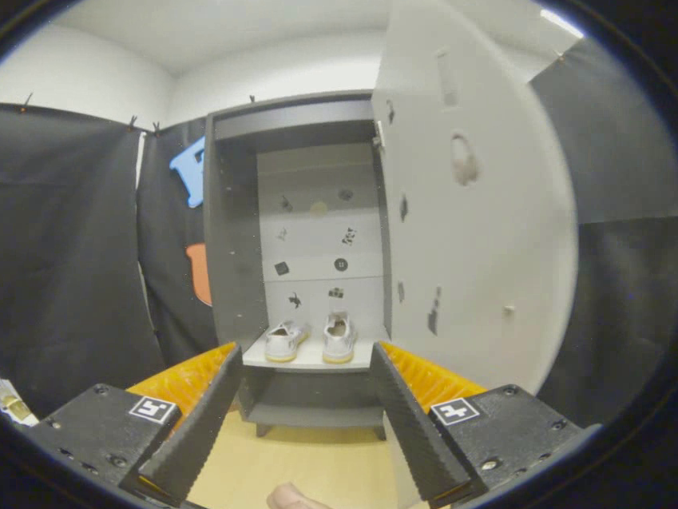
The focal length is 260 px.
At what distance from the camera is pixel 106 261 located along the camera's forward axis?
0.768 meters

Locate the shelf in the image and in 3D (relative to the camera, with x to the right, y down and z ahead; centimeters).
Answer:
(309,360), at (-5.8, 26.5, 52.4)

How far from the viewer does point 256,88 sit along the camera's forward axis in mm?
1231

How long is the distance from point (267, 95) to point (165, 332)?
1.575 m

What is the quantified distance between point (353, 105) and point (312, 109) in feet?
0.291

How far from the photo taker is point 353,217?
73.3cm

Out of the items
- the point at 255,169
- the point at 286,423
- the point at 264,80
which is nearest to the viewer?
the point at 286,423

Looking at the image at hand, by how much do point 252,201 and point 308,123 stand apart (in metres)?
0.313

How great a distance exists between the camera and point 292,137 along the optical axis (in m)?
0.580

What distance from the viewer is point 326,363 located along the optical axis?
1.671ft

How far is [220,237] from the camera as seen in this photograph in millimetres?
507

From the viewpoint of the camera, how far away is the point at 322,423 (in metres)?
0.502

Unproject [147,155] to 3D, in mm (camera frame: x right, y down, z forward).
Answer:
(-923, -569, 943)

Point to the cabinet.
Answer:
[227, 250]

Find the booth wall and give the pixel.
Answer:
(41, 258)

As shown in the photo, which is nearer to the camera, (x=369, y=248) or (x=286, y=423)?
(x=286, y=423)

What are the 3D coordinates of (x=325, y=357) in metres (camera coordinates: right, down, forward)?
(-0.023, 0.252, 0.518)

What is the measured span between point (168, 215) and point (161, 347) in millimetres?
727

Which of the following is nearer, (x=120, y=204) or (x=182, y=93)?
(x=120, y=204)

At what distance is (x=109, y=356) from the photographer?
68.7 cm

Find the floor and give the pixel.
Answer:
[305, 458]

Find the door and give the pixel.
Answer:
[473, 218]
